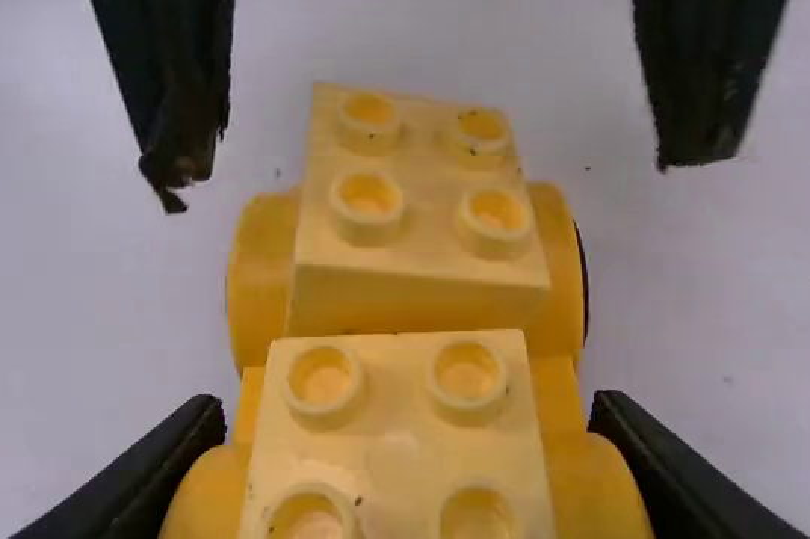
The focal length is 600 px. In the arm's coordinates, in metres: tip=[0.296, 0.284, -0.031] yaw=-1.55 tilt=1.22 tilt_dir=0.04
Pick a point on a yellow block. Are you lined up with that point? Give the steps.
Yellow block: at (398, 453)
Spot straight below the gripper: (415, 428)
Error right in the image ≈ 0.000 m
Error up in the image ≈ -0.015 m
Image right, in the arm's axes = (cos(yaw), sin(yaw)) = (cos(-1.55), sin(-1.55)) = (0.021, -1.000)
Image up, in the arm's axes = (-sin(yaw), cos(yaw)) = (1.000, 0.021)
Move = error right × image right + error up × image up = 0.000 × (0.021, -1.000) + (-0.015) × (1.000, 0.021) = (-0.015, 0.000) m
New position = tip + move = (0.296, 0.284) + (-0.015, 0.000) = (0.281, 0.284) m
Distance to move = √((-0.015)² + 0.000²) = 0.015 m
Lined up (within 0.02 m)? 0.015 < 0.02, so yes
